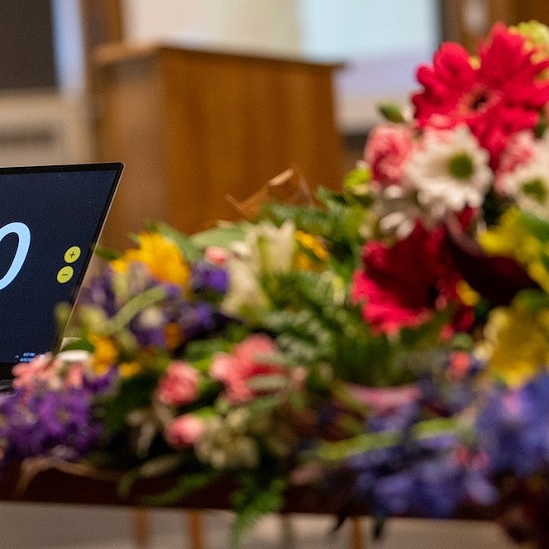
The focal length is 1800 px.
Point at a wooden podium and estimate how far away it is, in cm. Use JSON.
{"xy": [207, 130], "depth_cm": 389.6}
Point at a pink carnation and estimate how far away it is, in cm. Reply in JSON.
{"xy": [245, 365], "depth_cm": 106.1}
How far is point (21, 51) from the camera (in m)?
5.291
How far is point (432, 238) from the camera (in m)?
1.100
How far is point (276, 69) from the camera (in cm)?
409.6
